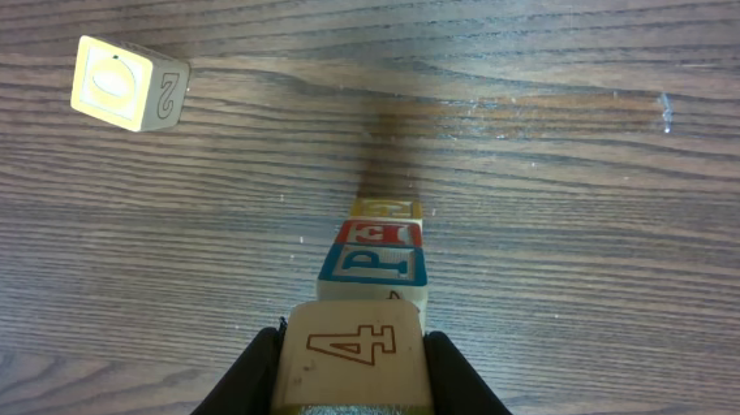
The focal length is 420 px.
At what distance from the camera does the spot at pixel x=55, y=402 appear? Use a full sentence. Looking through the camera, the spot at pixel x=55, y=402 is about 24.8 cm away.
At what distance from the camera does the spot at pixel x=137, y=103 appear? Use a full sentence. Looking through the camera, the spot at pixel x=137, y=103 is about 16.4 cm away.
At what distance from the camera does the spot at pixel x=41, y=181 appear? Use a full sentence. Looking through the camera, the spot at pixel x=41, y=181 is about 21.0 cm away.
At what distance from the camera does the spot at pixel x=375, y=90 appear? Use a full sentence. Looking through the camera, the spot at pixel x=375, y=90 is about 18.5 cm away.
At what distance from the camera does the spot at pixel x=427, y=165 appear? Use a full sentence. Looking through the camera, the spot at pixel x=427, y=165 is about 19.2 cm away.
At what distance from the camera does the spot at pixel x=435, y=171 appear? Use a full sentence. Looking through the camera, the spot at pixel x=435, y=171 is about 19.2 cm away.
